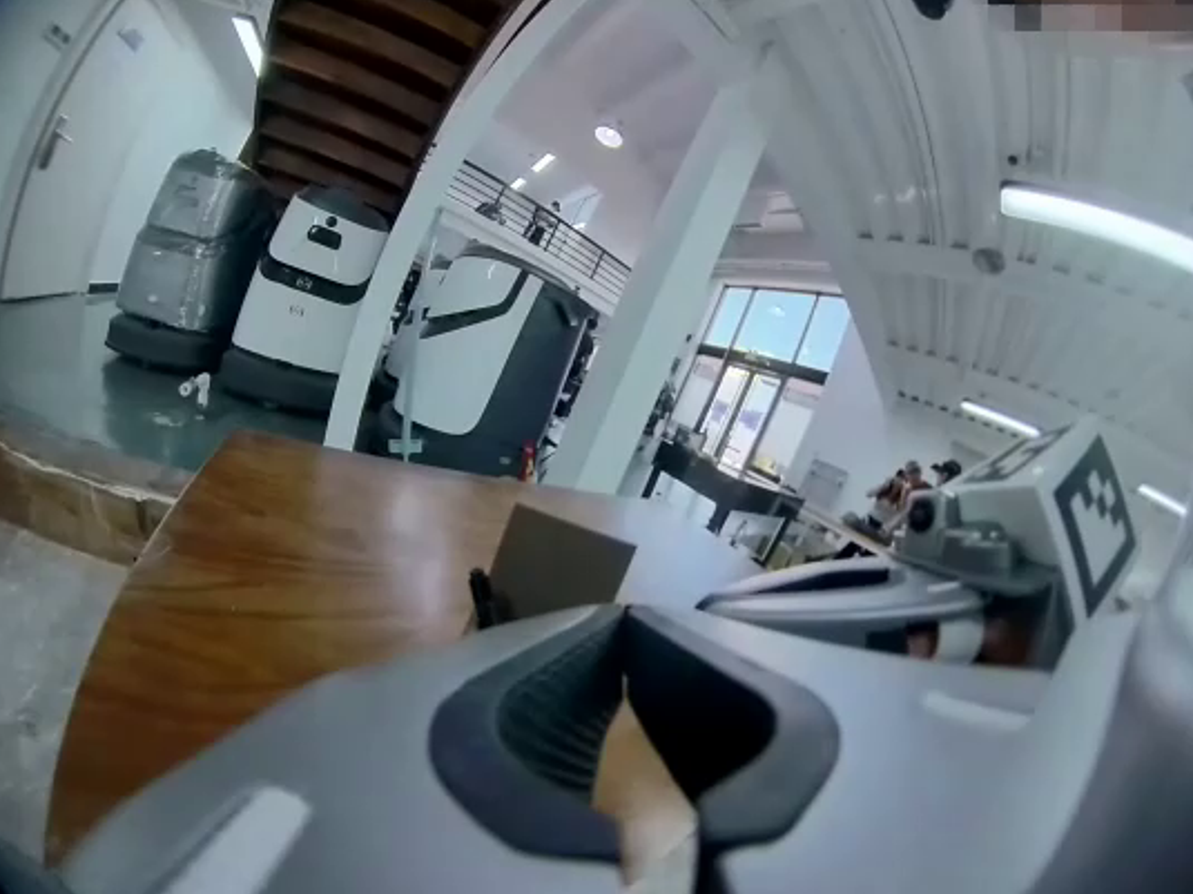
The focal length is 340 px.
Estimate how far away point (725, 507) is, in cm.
138.7
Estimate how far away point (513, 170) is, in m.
5.323
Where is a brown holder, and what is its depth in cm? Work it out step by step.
Location: (560, 562)
Edge pixels: (495, 552), (617, 597)
Apparent size = sqrt((617 - 495)^2 + (597 - 552)^2) = 130 px
Physical size: about 8.1 cm
Depth = focal length * physical size / apparent size = 340 * 8.1 / 130 = 21.2 cm
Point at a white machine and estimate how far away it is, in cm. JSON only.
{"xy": [317, 306], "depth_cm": 116.9}
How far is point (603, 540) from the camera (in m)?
0.201
